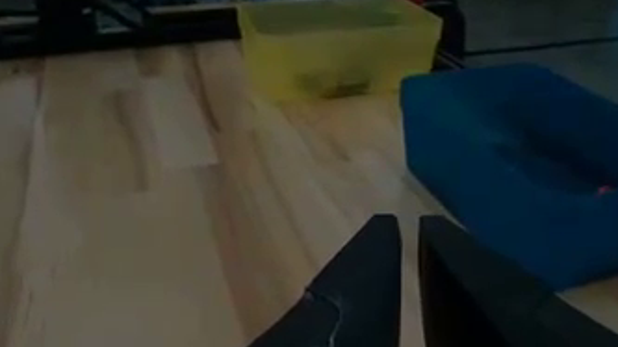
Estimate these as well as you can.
I'm trying to tell which is farther from the camera, the spot at (108, 80) or the spot at (288, 214). Answer in a sentence. -> It's the spot at (108, 80).
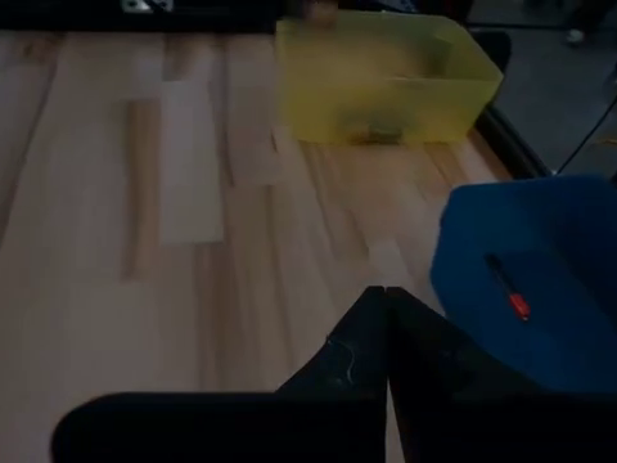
I'm trying to tell which is farther from the camera, the spot at (351, 225) or the spot at (405, 113). Answer in a sentence. -> It's the spot at (405, 113).
